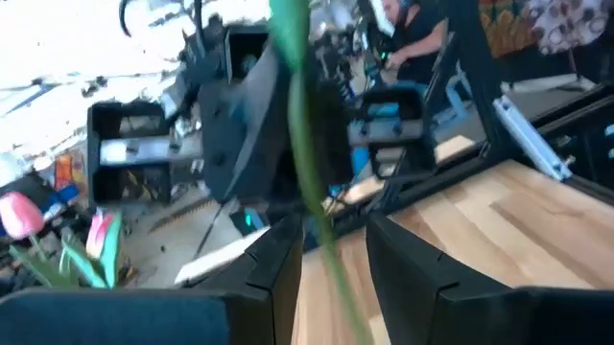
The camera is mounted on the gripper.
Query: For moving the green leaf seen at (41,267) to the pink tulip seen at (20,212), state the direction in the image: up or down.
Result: up
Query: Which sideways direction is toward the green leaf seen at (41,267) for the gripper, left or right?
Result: left
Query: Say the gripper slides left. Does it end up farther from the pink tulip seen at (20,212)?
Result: no
